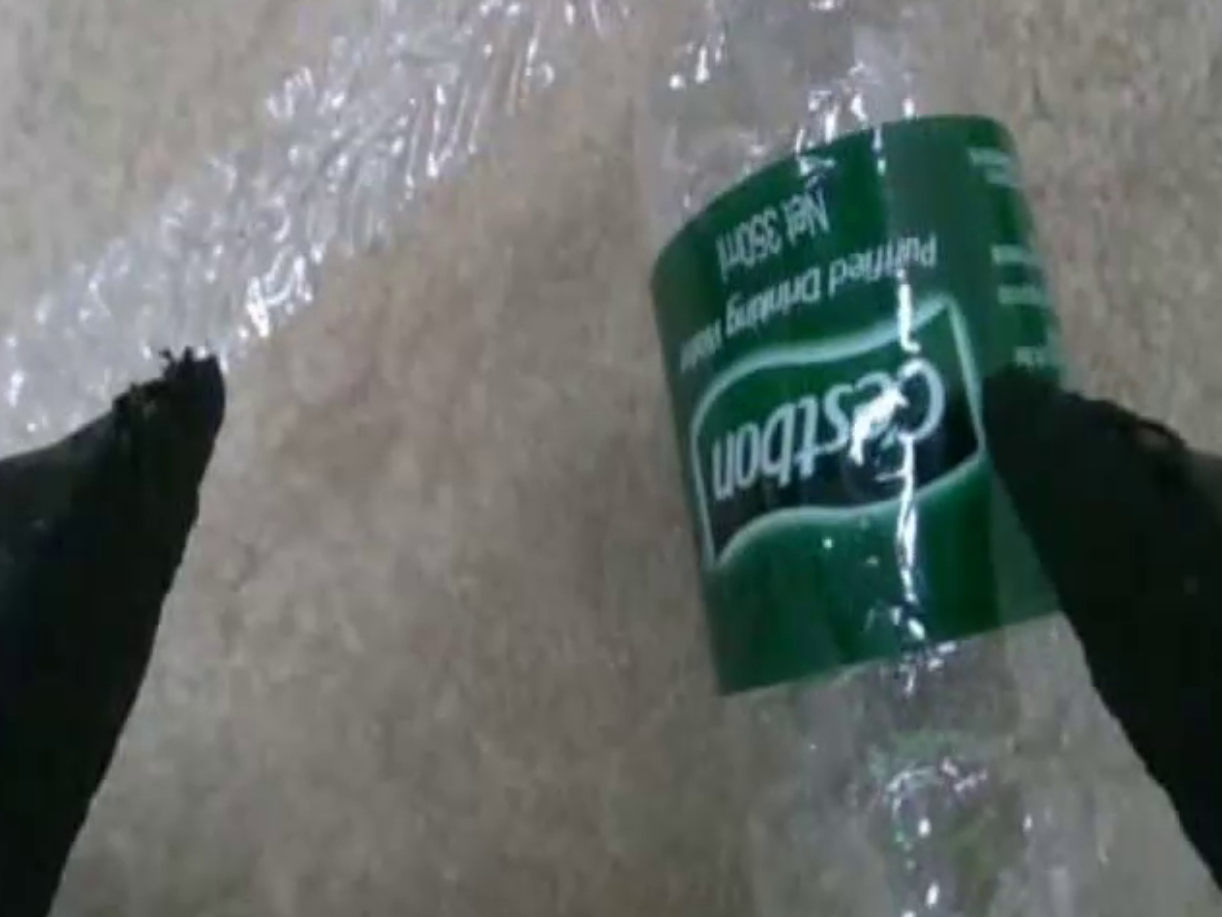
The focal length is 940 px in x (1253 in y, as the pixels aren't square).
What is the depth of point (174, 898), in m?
0.196
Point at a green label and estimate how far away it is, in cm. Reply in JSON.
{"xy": [842, 298], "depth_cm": 12.5}
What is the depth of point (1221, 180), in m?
0.171
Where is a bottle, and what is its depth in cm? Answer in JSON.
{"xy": [855, 502], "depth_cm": 12.0}
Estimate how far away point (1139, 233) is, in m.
0.173
